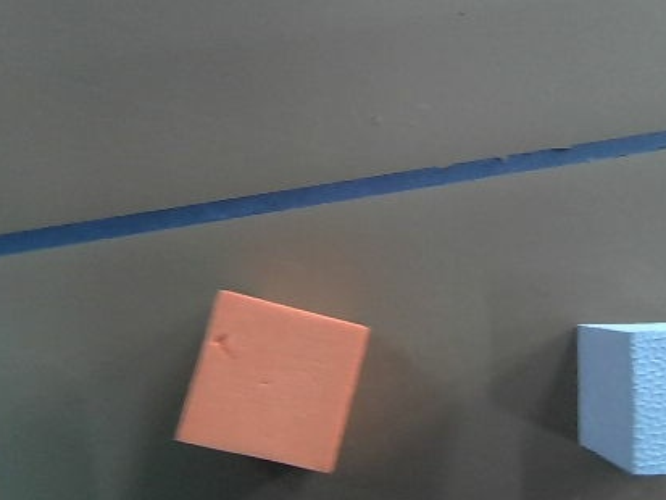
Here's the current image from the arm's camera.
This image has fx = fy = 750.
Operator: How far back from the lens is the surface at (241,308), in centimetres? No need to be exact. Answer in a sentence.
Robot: The camera is 31 centimetres from the surface at (241,308).
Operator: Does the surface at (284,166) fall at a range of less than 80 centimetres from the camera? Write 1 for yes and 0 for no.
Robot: 1
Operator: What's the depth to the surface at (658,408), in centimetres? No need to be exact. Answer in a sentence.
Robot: It's 31 centimetres away.
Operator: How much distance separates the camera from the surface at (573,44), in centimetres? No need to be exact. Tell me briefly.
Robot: Looks like 38 centimetres.
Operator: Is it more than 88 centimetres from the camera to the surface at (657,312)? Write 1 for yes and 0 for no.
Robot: 0
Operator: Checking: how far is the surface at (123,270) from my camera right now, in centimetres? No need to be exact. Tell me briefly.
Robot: Approximately 36 centimetres.
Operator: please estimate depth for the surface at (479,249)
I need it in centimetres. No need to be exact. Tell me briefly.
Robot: 37 centimetres, roughly.
